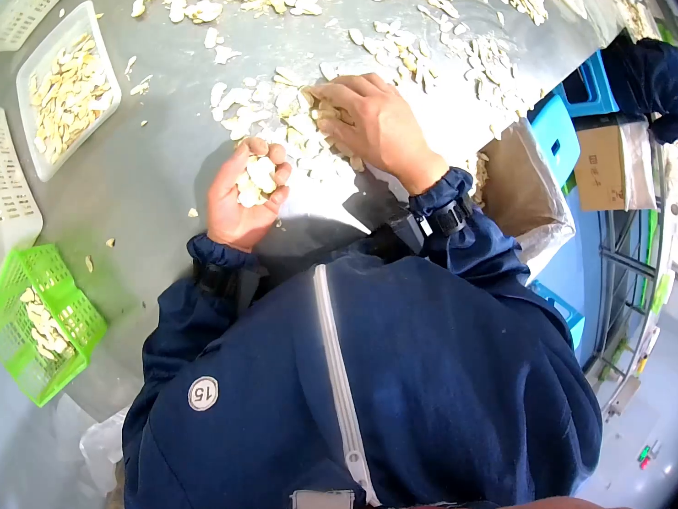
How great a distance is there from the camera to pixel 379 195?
39.0 cm

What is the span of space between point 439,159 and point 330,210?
0.16 m

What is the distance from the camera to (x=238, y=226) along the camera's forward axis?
0.32 metres

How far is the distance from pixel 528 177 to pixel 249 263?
70.7 cm

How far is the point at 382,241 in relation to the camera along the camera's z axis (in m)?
0.40

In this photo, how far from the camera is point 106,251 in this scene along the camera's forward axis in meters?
0.32

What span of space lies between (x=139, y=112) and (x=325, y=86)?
256 millimetres

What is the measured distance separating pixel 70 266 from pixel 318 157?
0.44 meters

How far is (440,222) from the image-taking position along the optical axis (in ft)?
1.00

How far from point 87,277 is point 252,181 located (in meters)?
0.33

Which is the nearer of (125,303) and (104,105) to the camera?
(104,105)

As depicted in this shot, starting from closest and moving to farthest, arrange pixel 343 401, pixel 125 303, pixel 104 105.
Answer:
pixel 343 401 → pixel 104 105 → pixel 125 303

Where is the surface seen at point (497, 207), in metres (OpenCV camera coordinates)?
(0.520, -0.148, 0.808)

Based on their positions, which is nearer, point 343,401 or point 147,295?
point 343,401

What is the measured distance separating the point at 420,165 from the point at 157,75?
36.5 centimetres

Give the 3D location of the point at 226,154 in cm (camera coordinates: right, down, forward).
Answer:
(-14.3, -12.9, 32.5)

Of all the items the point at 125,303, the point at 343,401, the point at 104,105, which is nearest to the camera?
the point at 343,401

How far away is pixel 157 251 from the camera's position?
0.34 metres

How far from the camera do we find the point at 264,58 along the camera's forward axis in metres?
0.30

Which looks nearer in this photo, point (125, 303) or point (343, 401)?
point (343, 401)

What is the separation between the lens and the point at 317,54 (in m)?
0.31

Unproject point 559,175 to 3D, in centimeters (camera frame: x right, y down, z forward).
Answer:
(75.9, -25.6, 71.4)

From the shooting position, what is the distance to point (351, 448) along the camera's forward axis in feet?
0.47
